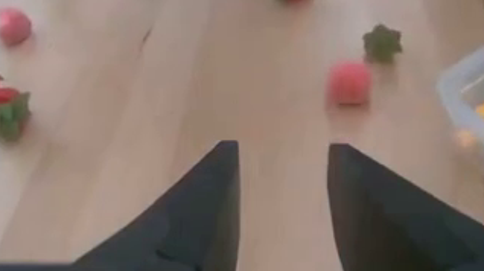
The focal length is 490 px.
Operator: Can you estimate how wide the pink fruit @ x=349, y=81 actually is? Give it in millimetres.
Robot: Somewhere near 30 millimetres.
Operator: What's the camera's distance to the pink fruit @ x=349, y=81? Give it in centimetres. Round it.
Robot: Approximately 33 centimetres.
